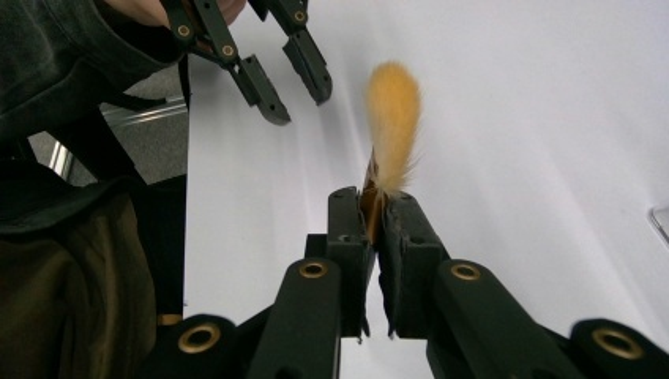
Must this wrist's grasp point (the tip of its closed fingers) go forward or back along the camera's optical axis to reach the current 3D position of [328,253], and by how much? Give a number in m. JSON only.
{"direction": "back", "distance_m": 0.034}

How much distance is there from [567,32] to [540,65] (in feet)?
0.164

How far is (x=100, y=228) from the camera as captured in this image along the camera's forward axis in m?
0.351

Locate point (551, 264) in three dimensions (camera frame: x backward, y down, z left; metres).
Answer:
(-0.214, 0.047, -0.136)

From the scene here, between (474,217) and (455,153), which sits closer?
(474,217)

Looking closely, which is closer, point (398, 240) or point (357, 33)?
point (398, 240)

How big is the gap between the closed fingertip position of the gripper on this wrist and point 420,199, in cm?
14.7

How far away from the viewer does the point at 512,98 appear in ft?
0.922

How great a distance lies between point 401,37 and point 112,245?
1.175ft

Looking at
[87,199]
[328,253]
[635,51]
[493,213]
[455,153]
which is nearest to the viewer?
[328,253]

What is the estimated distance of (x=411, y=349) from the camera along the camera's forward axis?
0.203 meters

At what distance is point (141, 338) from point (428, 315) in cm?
32.2

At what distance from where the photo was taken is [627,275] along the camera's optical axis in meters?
0.204

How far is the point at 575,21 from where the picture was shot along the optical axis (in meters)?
0.312

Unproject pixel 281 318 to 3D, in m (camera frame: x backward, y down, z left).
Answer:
(-0.059, 0.022, 0.009)

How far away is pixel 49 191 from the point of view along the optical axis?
375mm

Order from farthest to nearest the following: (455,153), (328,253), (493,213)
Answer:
(455,153) → (493,213) → (328,253)

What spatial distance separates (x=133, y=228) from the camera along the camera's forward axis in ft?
1.223

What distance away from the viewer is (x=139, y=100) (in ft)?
4.020

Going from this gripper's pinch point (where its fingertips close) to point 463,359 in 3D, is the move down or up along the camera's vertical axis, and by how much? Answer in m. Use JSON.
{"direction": "down", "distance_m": 0.024}

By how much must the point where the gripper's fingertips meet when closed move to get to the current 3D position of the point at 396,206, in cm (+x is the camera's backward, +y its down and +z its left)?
(1.9, -0.2, -0.8)

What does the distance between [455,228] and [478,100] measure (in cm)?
11.9

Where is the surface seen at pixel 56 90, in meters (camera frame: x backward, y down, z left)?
(-0.303, -0.088, 0.248)

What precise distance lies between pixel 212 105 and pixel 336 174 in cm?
14.8

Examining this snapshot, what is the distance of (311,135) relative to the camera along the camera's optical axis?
29.4 cm

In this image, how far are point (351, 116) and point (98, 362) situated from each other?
293 millimetres
